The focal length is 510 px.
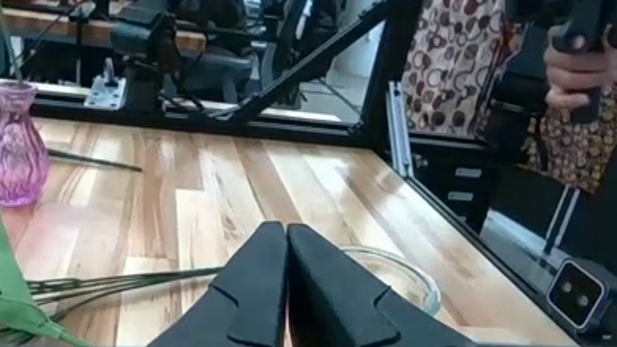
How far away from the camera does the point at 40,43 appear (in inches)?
63.74

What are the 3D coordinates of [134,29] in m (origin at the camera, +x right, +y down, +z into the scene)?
(-0.236, -0.196, 0.664)

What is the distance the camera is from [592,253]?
260.3 centimetres

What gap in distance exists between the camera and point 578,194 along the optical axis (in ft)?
8.709

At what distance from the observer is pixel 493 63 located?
3085 mm

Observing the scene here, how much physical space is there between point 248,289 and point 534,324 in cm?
44.9

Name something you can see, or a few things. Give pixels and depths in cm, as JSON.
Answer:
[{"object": "pink vase", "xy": [14, 149], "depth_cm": 43.3}]

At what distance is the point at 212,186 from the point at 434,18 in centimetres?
351.2

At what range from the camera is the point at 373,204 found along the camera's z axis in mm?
628

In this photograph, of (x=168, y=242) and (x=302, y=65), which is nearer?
(x=168, y=242)

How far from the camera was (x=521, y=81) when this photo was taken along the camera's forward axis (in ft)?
2.877

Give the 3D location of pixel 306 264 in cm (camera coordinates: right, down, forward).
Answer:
(-0.1, 1.5, 8.4)

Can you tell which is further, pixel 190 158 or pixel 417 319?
pixel 190 158

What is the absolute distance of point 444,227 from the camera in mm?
606

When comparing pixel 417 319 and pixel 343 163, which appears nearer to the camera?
pixel 417 319

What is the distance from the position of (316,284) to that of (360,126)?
75.5cm

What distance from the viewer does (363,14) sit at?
2.485 ft

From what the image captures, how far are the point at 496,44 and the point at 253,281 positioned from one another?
330.0cm
